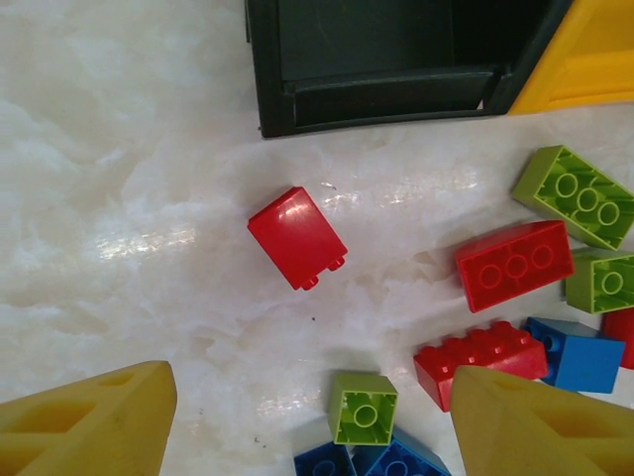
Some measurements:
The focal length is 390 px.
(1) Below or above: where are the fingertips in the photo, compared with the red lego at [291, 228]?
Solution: below
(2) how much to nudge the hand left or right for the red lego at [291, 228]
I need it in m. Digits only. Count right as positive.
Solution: -0.010
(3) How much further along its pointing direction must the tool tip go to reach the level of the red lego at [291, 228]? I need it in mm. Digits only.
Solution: 96
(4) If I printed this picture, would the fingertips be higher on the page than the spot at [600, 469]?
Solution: yes
